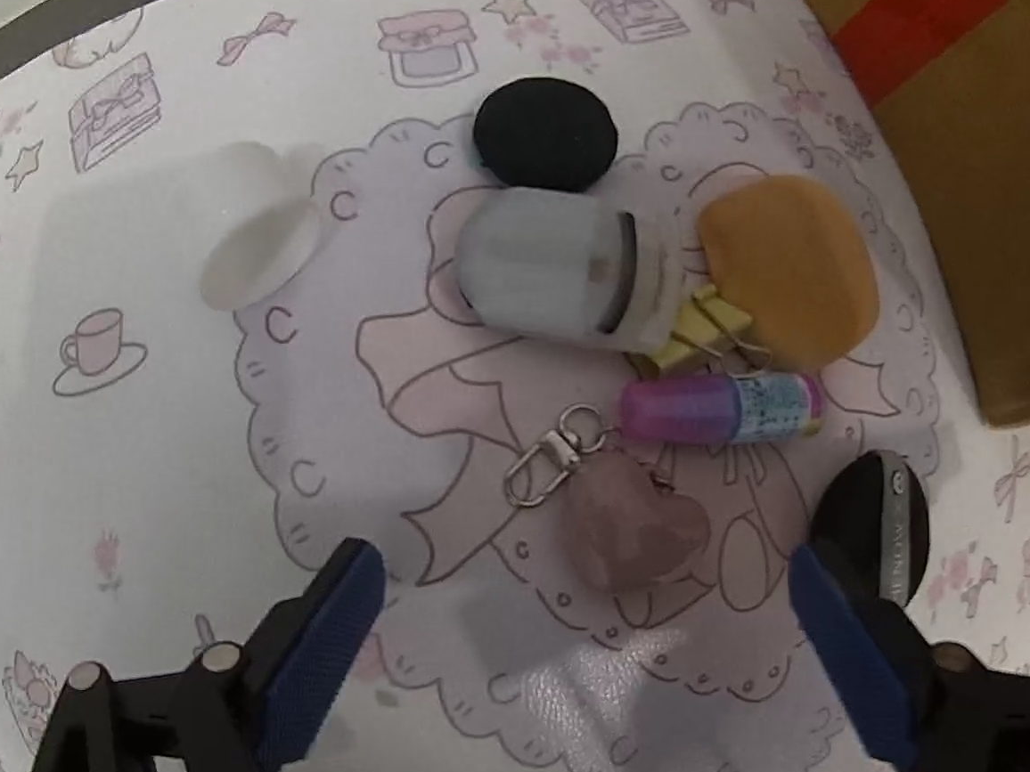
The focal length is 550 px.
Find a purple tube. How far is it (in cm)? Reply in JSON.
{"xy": [722, 407], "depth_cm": 12.6}
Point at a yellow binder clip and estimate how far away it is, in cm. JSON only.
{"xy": [699, 336], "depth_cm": 13.6}
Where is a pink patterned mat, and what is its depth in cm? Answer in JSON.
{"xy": [128, 426], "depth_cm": 10.1}
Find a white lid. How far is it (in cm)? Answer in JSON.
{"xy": [257, 242], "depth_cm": 10.1}
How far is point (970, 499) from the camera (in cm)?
17.3
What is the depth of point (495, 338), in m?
0.131
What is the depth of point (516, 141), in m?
0.134
